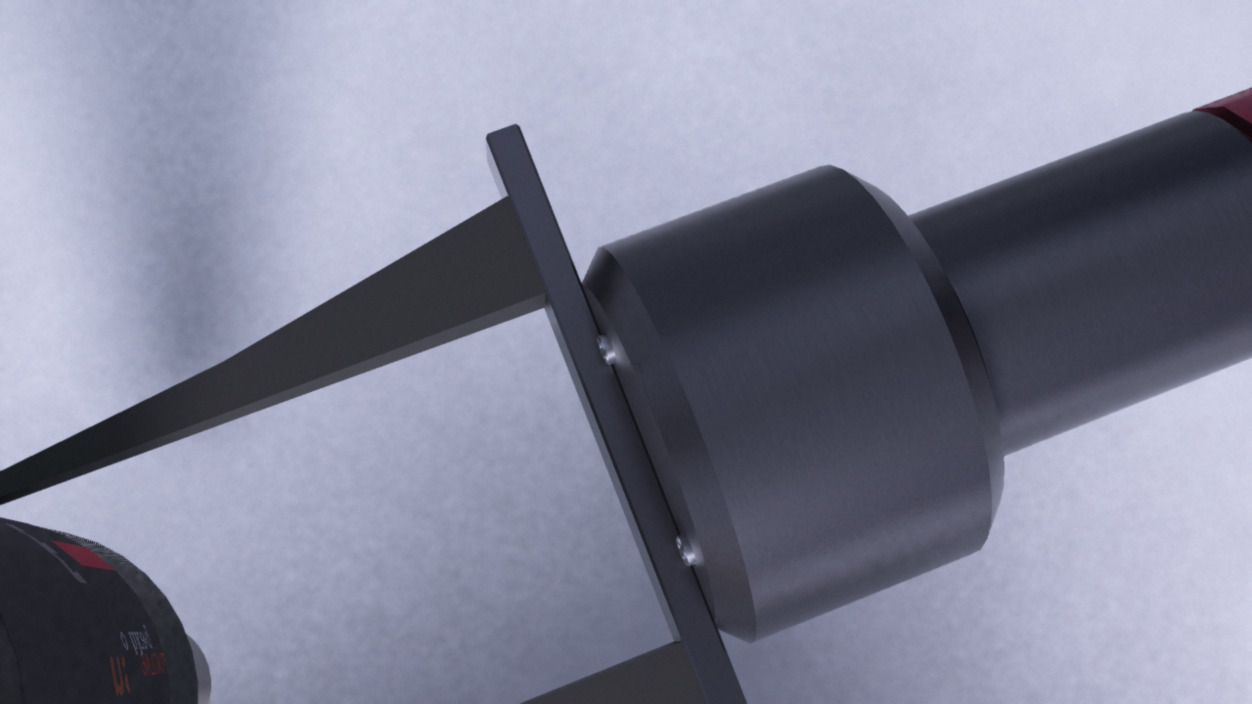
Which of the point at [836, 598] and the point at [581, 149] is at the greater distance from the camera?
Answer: point at [581, 149]
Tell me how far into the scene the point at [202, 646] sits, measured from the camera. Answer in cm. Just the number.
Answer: 42.9
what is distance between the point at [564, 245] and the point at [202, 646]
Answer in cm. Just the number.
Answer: 22.0
